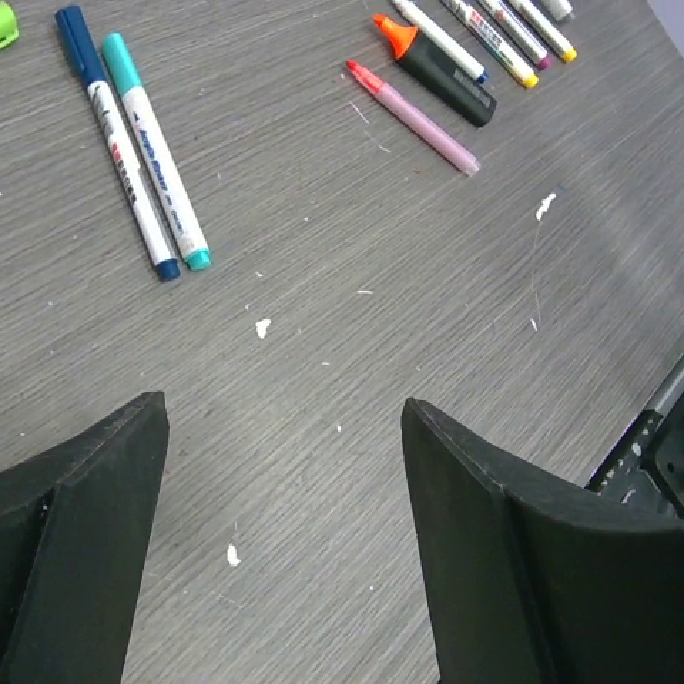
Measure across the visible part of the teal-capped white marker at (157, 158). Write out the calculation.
Actual size ≈ 12.3 cm
Edge pixels: (109, 36), (202, 269)
Size in pixels = √((202 − 109)² + (269 − 36)²) = 251 px
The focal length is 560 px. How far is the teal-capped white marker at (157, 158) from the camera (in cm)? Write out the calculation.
Depth = focal length × actual size ÷ size in pixels = 560 × 12.3 ÷ 251 = 27.4 cm
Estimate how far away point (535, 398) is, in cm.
34.0
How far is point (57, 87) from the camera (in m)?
0.262
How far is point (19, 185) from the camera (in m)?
0.245
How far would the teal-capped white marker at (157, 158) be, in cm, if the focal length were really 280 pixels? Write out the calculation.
Depth = focal length × actual size ÷ size in pixels = 280 × 12.3 ÷ 251 = 13.7 cm
